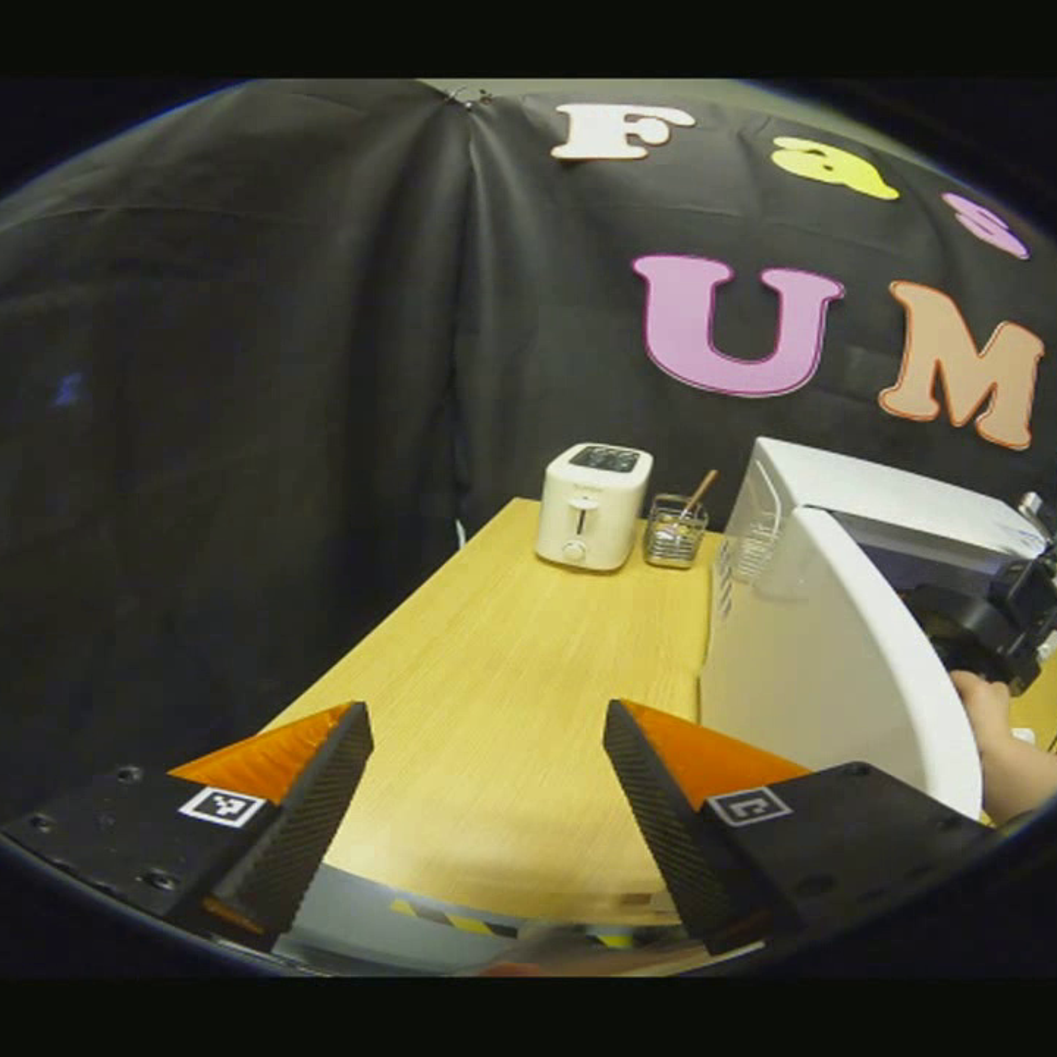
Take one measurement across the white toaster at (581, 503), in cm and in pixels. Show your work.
True span ≈ 12.4 cm
Opposite edges: (542, 495), (640, 515)
Span in pixels = √((640 − 542)² + (515 − 495)²) = 100 px
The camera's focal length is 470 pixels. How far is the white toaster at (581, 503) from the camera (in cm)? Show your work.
Depth = focal length × true span ÷ span in pixels = 470 × 12.4 ÷ 100 = 58.3 cm
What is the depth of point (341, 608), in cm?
66.0
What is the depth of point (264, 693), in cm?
55.6
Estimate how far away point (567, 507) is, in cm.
55.5
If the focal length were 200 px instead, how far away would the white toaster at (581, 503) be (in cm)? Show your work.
Depth = focal length × true span ÷ span in pixels = 200 × 12.4 ÷ 100 = 24.8 cm
